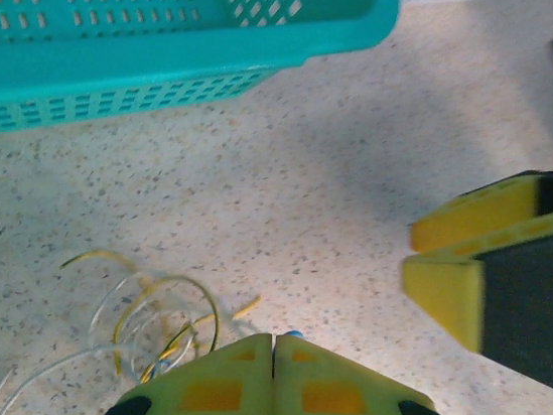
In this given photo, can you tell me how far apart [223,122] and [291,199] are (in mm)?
65

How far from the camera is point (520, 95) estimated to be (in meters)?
0.379

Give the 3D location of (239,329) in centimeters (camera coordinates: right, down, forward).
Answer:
(-2.1, 6.7, 21.4)

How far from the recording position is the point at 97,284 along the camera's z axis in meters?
0.192

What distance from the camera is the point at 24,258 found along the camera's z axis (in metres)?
0.183

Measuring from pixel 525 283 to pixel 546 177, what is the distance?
0.264ft

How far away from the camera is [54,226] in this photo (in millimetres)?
192

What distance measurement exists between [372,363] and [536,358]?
0.408 ft

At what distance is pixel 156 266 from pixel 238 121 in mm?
104

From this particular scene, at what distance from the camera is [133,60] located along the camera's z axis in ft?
0.388

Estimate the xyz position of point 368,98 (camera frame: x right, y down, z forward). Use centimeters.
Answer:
(6.9, -8.3, 29.9)

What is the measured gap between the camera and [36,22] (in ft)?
0.694

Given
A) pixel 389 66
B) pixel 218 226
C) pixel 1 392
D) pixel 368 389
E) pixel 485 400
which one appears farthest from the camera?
pixel 389 66

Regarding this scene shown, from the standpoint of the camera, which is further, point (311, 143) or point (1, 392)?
point (311, 143)

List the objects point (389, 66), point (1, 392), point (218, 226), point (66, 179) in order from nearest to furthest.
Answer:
1. point (1, 392)
2. point (66, 179)
3. point (218, 226)
4. point (389, 66)

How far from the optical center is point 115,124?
21.8 centimetres

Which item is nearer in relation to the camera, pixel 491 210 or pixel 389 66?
pixel 491 210

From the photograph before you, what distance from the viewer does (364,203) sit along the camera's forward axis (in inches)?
10.64

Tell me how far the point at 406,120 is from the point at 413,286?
0.185m

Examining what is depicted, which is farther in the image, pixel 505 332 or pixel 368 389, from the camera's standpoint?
pixel 505 332

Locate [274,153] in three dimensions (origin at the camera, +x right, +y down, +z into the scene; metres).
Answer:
(-0.001, -0.035, 0.253)

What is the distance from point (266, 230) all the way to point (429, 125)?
172 mm

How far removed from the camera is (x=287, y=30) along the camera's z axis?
0.145 meters
